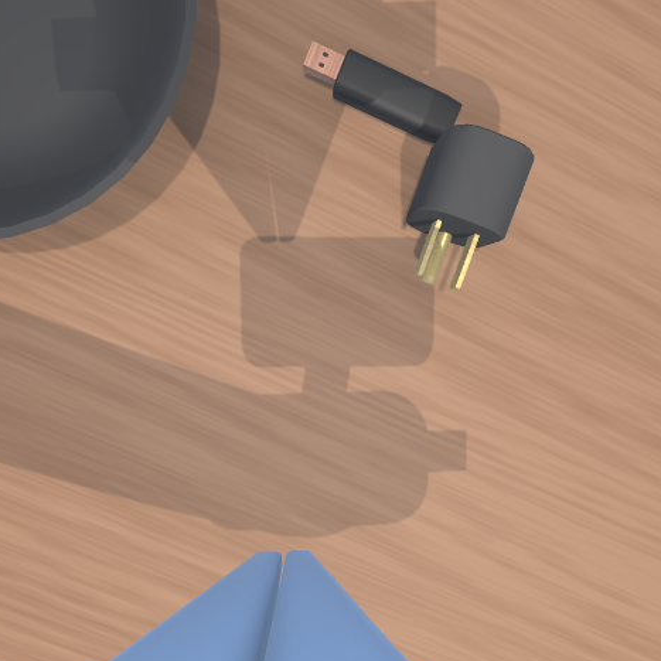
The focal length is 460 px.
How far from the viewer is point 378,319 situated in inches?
6.77

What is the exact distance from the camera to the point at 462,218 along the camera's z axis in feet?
0.442

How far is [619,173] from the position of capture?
172 mm

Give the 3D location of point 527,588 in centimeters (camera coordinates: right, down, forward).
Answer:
(8.0, 10.4, 18.2)

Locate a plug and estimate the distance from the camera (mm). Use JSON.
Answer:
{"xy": [384, 92], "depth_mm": 156}

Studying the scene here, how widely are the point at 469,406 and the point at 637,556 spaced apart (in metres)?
0.095

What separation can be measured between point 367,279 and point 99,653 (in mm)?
178

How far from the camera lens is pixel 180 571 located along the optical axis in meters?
0.175

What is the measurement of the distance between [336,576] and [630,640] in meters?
0.127

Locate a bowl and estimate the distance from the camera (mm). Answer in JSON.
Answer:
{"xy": [51, 79], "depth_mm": 158}

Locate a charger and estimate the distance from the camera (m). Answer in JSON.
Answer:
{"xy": [467, 196], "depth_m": 0.134}

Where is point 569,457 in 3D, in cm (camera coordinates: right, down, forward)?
(9.4, 5.0, 17.9)

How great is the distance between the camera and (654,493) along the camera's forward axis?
0.181 meters

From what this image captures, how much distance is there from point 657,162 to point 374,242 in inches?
4.30

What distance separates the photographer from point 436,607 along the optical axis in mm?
181

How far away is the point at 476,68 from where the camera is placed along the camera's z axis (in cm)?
16.7

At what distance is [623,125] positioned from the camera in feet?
0.561
